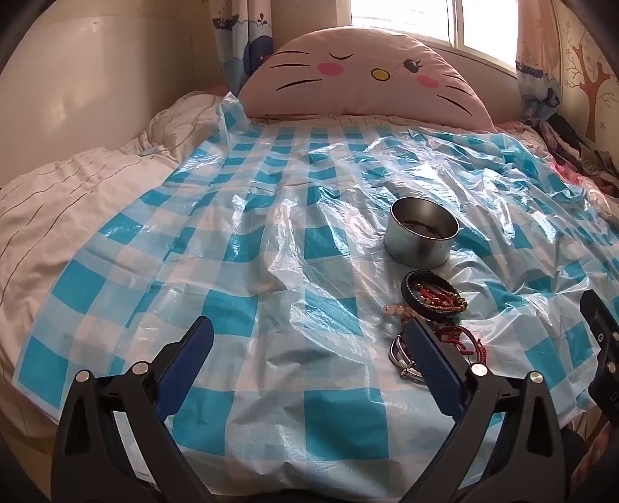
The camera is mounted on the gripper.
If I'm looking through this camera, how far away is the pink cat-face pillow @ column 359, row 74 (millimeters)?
712 millimeters

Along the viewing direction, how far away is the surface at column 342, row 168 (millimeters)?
471 millimeters

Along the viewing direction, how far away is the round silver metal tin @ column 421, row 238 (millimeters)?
251 millimeters

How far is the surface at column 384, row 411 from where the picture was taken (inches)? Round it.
5 inches

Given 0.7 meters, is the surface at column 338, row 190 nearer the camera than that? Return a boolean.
true

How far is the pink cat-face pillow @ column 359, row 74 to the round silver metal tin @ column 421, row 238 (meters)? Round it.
0.81 meters

